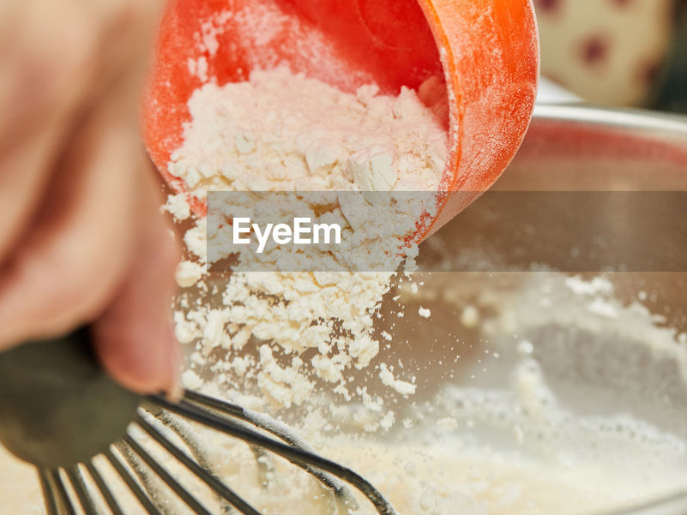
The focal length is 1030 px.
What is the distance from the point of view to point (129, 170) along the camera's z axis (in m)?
0.21

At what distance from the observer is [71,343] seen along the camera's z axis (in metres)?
0.27

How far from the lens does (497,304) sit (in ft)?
2.05

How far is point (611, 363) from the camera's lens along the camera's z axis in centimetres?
61

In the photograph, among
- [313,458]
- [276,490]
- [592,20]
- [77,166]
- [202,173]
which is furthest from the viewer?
[592,20]

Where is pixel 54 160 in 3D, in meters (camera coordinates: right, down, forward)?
(-0.06, -0.02, 0.20)

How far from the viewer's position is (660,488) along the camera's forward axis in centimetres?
58

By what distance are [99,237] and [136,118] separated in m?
0.03

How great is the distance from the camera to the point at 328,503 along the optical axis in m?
0.52

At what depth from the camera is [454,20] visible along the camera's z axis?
15.5 inches

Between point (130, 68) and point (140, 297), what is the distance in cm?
7

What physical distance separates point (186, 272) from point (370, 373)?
0.13 meters

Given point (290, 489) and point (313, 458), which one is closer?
point (313, 458)

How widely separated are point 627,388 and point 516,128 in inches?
9.4

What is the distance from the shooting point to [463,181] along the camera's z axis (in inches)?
16.6

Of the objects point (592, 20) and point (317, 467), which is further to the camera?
point (592, 20)

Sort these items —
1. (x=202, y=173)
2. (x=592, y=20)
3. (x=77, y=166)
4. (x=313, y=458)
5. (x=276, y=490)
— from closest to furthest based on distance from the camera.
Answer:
(x=77, y=166)
(x=313, y=458)
(x=202, y=173)
(x=276, y=490)
(x=592, y=20)

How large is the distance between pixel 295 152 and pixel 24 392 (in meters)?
0.21

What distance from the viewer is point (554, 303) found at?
24.3 inches

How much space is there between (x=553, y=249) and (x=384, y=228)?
0.19 metres

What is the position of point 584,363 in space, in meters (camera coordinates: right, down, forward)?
(0.15, 0.06, 0.62)

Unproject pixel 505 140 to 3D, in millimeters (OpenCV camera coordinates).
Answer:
(69, -50, 436)

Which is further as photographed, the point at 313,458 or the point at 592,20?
the point at 592,20
